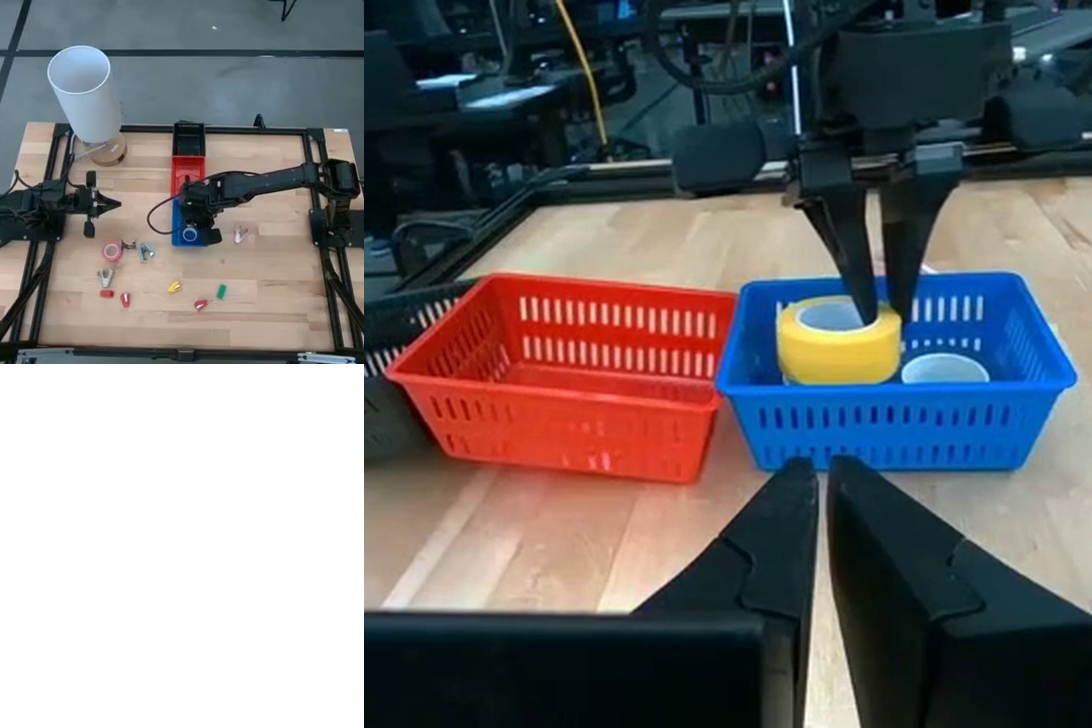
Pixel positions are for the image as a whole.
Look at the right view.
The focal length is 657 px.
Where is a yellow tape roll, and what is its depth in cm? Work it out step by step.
Position in the image: (842, 336)
Edges: (777, 339), (901, 339)
Size in pixels = 901 - 777 = 124 px
Actual size ≈ 6.2 cm
Distance = focal length * actual size / size in pixels = 657 * 6.2 / 124 = 32.9 cm
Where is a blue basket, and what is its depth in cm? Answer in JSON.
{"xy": [892, 395], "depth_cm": 28.1}
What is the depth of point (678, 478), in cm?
31.9
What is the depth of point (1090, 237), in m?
0.543
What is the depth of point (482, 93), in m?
2.112
